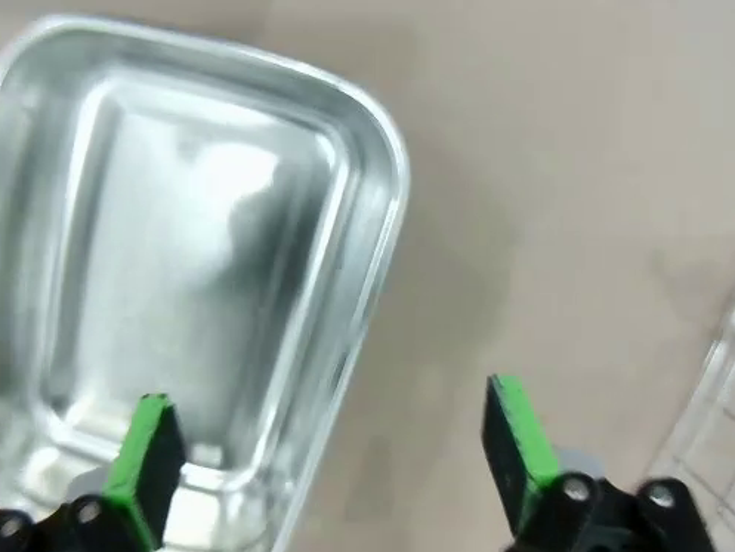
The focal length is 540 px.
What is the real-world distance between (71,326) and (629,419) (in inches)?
10.39

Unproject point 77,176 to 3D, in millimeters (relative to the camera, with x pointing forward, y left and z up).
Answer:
(191, 116, 40)

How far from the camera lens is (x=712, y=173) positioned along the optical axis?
0.709ft

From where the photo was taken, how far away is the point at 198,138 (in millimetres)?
194

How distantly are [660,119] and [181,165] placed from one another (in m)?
0.205

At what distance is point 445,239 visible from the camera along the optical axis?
0.688ft

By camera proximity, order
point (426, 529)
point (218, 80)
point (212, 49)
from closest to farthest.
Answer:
point (212, 49), point (218, 80), point (426, 529)

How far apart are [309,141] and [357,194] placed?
27 millimetres

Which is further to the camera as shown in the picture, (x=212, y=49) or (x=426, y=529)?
(x=426, y=529)

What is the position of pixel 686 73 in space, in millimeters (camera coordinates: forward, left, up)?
(205, -148, 93)

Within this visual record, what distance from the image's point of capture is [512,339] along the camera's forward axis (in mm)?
222

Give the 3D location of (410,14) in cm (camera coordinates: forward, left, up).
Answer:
(19.1, -1.7, 10.2)

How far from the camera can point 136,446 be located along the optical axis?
108 mm

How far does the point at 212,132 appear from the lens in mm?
194

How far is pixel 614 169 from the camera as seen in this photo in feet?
0.691

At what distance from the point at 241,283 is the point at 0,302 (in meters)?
0.102

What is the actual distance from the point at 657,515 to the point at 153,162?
19.8 cm

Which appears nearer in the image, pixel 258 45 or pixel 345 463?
pixel 258 45

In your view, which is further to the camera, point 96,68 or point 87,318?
point 87,318

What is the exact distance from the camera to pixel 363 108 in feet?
0.570

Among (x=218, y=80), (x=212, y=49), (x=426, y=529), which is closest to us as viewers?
(x=212, y=49)

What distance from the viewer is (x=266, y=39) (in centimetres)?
18.9

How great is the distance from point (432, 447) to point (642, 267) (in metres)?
0.125
